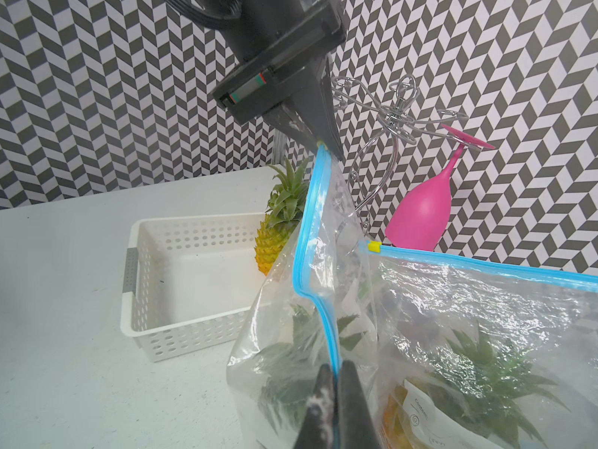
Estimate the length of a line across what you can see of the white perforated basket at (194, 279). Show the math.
Physical size ≈ 21.7 cm
Opposite edges: (192, 217), (192, 350)
Apparent size = 350 − 217 = 133 px
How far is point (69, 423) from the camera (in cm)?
28.1
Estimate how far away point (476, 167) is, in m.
0.481
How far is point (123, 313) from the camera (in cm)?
30.1
